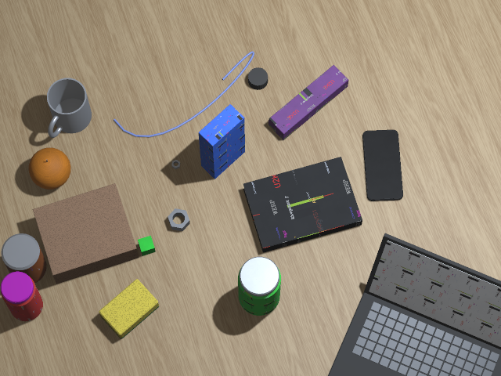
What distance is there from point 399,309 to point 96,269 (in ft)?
1.974

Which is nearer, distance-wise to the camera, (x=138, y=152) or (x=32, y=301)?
(x=32, y=301)

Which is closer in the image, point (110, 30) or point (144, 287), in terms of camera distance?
point (144, 287)

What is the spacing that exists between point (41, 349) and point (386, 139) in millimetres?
813

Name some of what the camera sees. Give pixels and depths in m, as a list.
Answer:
- jar (259,286): 2.792 m
- laptop (423,318): 2.909 m

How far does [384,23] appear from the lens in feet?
10.296

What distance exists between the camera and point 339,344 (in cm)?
290.4

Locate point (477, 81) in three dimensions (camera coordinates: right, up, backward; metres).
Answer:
(0.473, 0.221, -3.093)

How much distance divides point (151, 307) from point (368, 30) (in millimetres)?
754

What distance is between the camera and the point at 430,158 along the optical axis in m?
3.035

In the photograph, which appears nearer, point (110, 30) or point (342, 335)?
point (342, 335)

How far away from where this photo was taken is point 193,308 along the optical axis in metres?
2.929

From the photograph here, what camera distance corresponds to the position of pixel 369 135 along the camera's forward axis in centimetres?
304.4

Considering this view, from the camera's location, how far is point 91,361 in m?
2.892

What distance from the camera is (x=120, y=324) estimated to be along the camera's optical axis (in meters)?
2.882

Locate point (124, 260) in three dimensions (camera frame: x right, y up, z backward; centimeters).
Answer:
(-24.9, -14.4, -294.8)

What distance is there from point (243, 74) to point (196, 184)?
262 millimetres

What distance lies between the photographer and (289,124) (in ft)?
9.913
